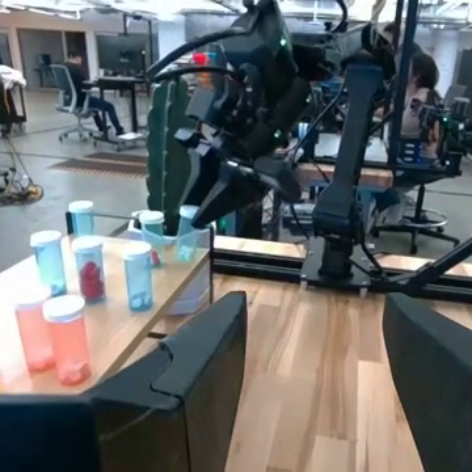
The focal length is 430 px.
(1) would 200 mm of forward travel leave the gripper short of the white-capped greenish bottle located at (190, 236)
Solution: yes
(2) Looking at the image, how far left or right of the fingertips is the white-capped greenish bottle located at (190, 236)? Reply in plain English.
Solution: 123 mm to the left to line up with the white-capped greenish bottle located at (190, 236).
